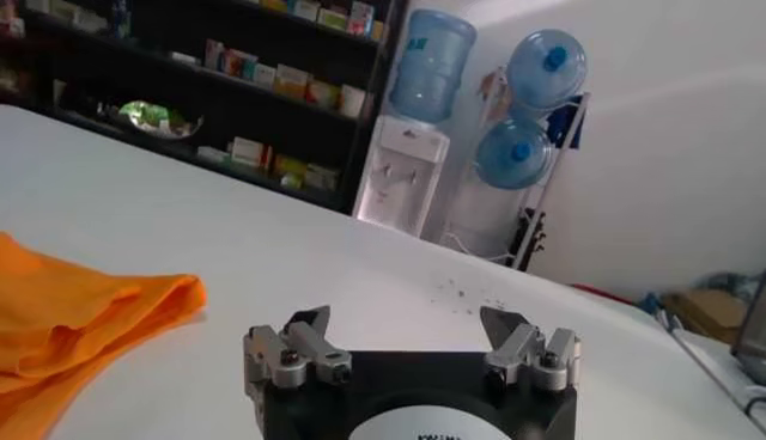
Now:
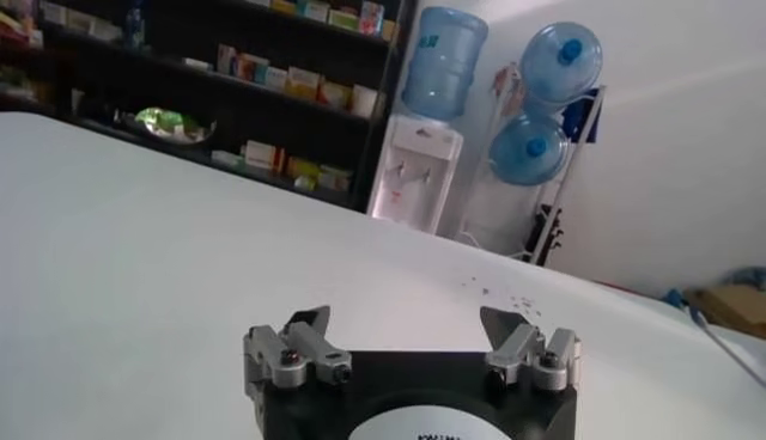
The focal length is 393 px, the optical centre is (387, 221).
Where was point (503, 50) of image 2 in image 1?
[490, 55]
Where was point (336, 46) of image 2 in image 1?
[326, 45]
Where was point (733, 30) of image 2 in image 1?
[711, 43]
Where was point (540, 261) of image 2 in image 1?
[523, 263]
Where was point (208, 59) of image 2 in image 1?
[196, 53]
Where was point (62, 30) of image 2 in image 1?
[45, 19]
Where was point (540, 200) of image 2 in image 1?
[524, 204]
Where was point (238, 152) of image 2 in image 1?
[225, 148]
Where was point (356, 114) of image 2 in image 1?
[343, 113]
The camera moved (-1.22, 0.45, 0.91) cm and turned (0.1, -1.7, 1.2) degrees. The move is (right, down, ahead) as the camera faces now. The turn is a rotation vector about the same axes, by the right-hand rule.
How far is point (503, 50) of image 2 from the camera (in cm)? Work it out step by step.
Match in image 1: (490, 55)
Lens distortion: small
Corrected for the turn = (490, 55) rotated by (-0.1, 1.7, -1.2) degrees = (499, 52)
Disparity in x = 499 - 503 = -4 px, too small to triangulate
Depth ≈ 171.4 cm
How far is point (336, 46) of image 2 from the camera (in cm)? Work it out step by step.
Match in image 1: (326, 45)
Lens distortion: small
Corrected for the turn = (326, 45) rotated by (-0.1, 1.7, -1.2) degrees = (334, 48)
Disparity in x = 334 - 336 = -2 px, too small to triangulate
Depth ≈ 179.1 cm
